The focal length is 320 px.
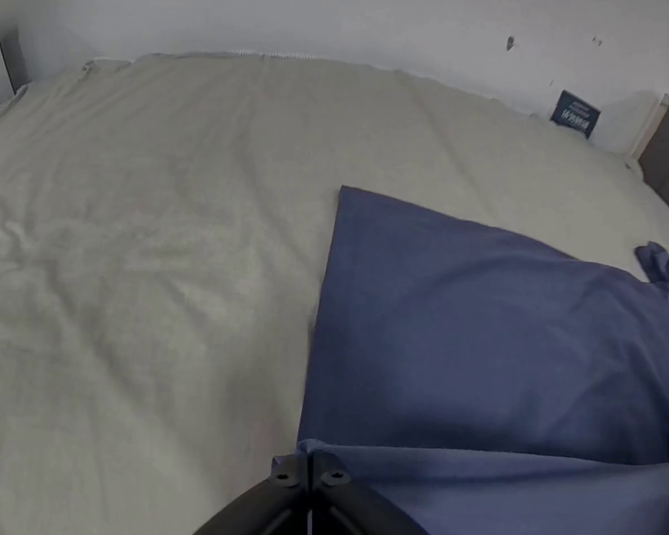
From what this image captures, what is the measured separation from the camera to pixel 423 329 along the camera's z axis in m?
0.211

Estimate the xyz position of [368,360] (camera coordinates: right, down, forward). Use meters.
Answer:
(0.021, 0.056, 0.189)

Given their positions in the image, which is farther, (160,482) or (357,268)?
(357,268)

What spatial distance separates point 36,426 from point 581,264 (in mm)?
506

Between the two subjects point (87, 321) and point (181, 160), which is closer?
point (87, 321)

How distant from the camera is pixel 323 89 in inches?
19.34

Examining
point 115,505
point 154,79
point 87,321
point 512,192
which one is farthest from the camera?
point 154,79

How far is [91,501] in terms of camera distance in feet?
0.349

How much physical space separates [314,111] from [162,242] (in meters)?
0.295

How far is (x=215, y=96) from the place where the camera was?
42.9 centimetres

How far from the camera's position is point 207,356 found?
17.4cm

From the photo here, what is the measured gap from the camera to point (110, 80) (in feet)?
1.664

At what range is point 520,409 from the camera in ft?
0.600

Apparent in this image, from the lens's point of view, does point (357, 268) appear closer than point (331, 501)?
No

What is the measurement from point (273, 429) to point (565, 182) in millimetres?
558

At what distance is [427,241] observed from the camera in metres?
0.267

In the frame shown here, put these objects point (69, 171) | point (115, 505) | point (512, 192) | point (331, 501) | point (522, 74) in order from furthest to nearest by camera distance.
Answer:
point (522, 74) > point (512, 192) > point (69, 171) > point (115, 505) > point (331, 501)

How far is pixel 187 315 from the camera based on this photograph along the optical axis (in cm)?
18.9

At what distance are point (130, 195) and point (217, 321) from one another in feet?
0.563

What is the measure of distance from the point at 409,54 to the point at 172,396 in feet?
3.092

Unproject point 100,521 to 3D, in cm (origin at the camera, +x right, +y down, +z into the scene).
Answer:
(-12.4, 13.2, 10.1)

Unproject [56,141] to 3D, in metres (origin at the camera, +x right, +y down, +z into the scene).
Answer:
(-0.394, -0.205, 0.329)

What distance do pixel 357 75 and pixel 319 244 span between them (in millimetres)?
514
